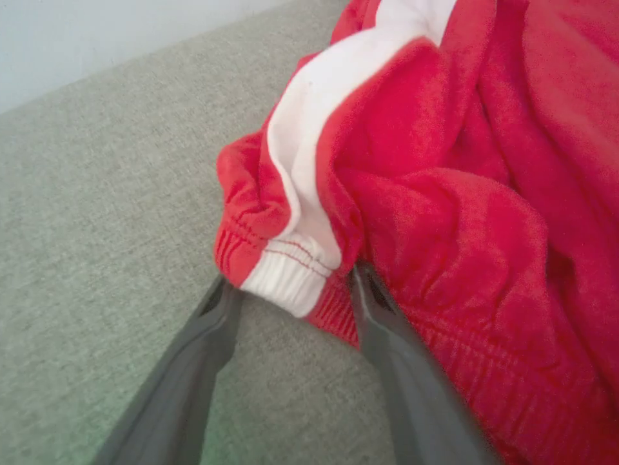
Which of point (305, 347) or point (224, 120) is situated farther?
point (224, 120)

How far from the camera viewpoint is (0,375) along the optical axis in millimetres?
86

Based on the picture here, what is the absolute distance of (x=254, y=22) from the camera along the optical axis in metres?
0.178

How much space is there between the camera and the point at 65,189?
119 millimetres

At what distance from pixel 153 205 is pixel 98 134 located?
2.02 inches

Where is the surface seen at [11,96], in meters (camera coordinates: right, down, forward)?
(-0.152, -0.070, 0.157)

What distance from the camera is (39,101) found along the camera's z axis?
0.151m

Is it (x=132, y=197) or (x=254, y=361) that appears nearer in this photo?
(x=254, y=361)

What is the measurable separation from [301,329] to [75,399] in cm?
6.5

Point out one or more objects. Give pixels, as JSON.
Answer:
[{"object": "gathered waistband", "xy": [260, 241]}]

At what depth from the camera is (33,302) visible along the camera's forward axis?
9.7cm

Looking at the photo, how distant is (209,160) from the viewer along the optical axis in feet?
0.407

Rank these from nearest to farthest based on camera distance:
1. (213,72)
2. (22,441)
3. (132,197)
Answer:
(22,441), (132,197), (213,72)

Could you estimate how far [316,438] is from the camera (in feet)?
0.260

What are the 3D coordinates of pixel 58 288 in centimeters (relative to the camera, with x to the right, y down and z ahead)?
(-8.1, 1.8, 9.9)

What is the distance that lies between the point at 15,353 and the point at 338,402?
9.6 cm

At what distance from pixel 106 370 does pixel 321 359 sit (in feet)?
0.201

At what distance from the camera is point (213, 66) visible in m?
0.156
